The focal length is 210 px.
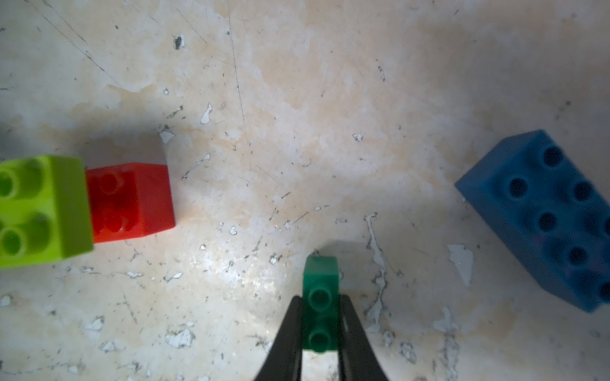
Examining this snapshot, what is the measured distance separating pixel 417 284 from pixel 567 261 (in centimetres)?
5.4

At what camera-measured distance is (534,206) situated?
0.082 m

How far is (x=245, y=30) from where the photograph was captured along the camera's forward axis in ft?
0.351

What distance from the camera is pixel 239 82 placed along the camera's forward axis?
0.354 feet

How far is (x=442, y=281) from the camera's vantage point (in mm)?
103

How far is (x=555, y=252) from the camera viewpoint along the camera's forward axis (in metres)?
0.082

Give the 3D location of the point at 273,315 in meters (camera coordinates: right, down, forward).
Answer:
(-0.021, 0.062, 0.109)

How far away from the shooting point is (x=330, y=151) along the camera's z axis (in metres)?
0.105

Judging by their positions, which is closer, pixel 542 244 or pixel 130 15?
pixel 542 244

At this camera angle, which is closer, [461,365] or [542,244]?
[542,244]

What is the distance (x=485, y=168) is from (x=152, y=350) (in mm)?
186

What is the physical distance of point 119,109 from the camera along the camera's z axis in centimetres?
11.3

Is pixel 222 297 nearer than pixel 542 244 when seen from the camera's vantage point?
No

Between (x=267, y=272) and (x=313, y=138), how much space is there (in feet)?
0.221

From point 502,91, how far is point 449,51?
0.099 feet

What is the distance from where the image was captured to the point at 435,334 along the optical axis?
104 mm

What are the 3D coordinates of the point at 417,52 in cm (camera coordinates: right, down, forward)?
(4.9, -5.9, 10.2)

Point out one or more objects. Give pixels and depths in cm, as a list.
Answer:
- loose blue brick (544, 214): 8.3 cm
- short dark-green brick (321, 290): 8.6 cm
- red brick (132, 200): 9.4 cm
